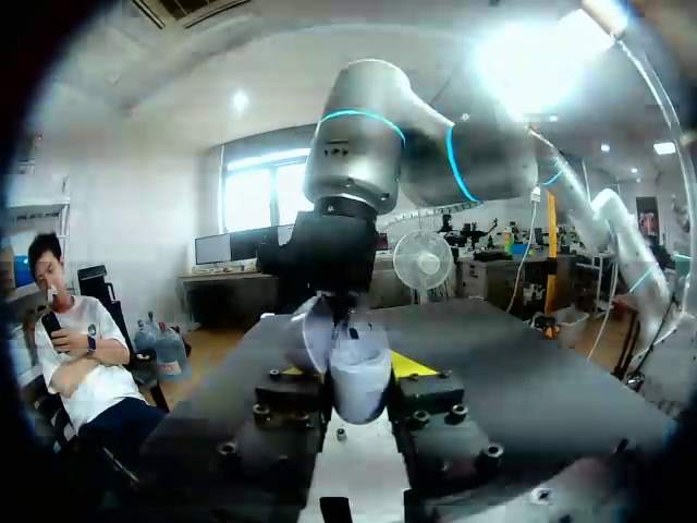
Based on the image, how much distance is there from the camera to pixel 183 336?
212.6 cm

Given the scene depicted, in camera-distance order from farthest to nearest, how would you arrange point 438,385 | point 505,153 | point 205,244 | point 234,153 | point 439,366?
point 234,153 → point 205,244 → point 439,366 → point 505,153 → point 438,385

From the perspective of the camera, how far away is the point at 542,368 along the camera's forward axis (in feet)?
0.819

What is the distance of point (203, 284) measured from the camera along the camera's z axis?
8.314 feet

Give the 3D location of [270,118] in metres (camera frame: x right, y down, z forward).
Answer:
(-1.086, -1.831, 2.249)

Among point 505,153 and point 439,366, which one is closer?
point 505,153

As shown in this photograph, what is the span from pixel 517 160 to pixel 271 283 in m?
2.914

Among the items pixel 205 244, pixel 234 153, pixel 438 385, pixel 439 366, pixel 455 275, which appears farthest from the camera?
pixel 234 153

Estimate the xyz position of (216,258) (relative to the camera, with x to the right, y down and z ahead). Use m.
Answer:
(-1.763, -0.096, 2.449)

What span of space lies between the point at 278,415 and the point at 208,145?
11.987ft

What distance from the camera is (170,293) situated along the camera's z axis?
1984 mm

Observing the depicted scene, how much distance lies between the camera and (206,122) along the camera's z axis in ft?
6.235

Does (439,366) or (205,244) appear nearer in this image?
(439,366)

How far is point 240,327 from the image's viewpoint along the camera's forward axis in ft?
8.206

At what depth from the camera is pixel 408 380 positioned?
82mm

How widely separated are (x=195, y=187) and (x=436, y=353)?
3428mm

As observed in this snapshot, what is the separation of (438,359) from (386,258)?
6.353ft

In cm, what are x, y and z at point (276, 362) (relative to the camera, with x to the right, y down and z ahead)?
(-15.5, 18.0, 38.6)

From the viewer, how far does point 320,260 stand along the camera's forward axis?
18.7cm

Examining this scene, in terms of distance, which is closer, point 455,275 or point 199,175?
point 455,275

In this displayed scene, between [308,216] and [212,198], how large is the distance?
3387 millimetres

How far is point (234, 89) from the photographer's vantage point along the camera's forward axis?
5.031 ft

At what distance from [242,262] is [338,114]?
8.127 ft
